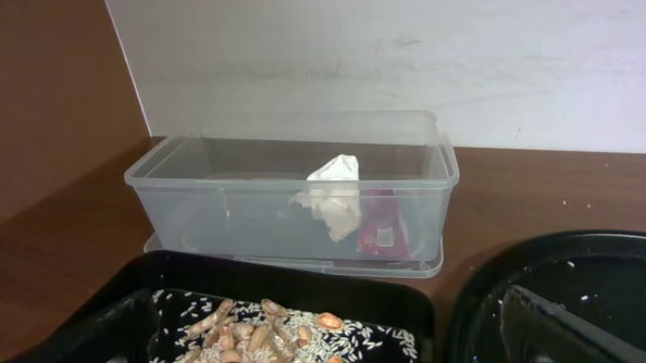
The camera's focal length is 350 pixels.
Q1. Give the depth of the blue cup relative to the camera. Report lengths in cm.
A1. not in the image

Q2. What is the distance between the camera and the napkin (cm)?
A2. 29.9 cm

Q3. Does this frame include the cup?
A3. no

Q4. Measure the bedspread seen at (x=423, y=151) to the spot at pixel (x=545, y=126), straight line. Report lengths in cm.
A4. bedspread not found

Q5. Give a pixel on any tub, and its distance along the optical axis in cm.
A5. (x=233, y=203), 30.5 cm

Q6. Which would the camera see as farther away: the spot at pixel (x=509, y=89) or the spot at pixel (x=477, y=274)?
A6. the spot at pixel (x=509, y=89)

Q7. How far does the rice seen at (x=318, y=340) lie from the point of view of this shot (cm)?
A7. 28.7 cm

